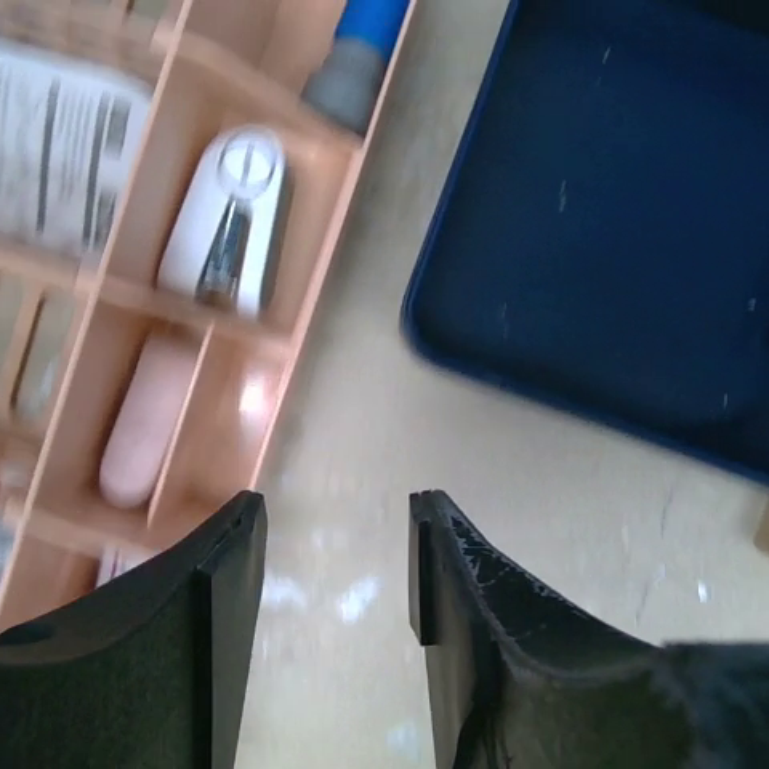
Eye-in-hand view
tool tip to the dark blue tray located at (728, 164), distance please
Answer in centimetres.
The dark blue tray located at (728, 164) sits 24.9 cm from the gripper's fingertips.
